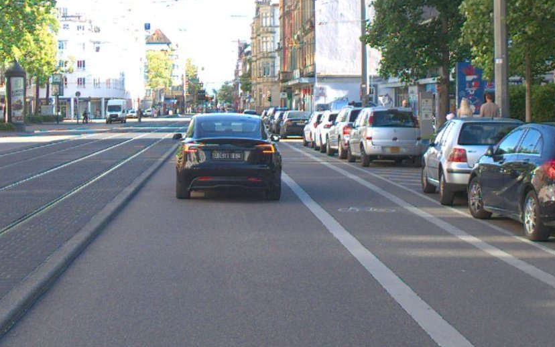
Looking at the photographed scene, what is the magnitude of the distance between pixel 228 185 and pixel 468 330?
990 centimetres

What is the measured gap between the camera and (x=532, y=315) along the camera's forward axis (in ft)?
28.9

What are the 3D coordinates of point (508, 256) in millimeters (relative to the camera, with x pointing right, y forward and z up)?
(2585, 12311, -885)

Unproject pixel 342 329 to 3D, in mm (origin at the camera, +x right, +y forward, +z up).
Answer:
(473, 8067, -1092)

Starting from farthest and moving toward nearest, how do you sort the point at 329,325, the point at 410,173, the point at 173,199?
the point at 410,173 > the point at 173,199 > the point at 329,325

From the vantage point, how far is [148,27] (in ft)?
184

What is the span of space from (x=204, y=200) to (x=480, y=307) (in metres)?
10.5

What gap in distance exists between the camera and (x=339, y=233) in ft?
47.0

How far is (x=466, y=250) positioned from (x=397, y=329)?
4.99m

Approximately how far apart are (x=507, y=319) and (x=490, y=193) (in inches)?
292

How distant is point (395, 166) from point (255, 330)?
77.1 ft

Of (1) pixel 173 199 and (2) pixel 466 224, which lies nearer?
(2) pixel 466 224

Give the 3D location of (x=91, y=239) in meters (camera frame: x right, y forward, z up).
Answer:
(-2.17, 12.61, -0.73)

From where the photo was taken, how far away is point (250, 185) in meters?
17.8

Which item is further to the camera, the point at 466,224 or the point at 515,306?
the point at 466,224

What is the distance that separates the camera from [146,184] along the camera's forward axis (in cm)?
2277

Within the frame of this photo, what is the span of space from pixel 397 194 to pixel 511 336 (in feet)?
43.2

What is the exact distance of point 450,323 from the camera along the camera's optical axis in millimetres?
8418

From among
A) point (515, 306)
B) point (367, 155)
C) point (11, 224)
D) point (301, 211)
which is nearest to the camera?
point (515, 306)

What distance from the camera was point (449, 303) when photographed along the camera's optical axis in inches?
365

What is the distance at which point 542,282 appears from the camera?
34.2ft

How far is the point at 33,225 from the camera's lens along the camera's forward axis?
1445cm
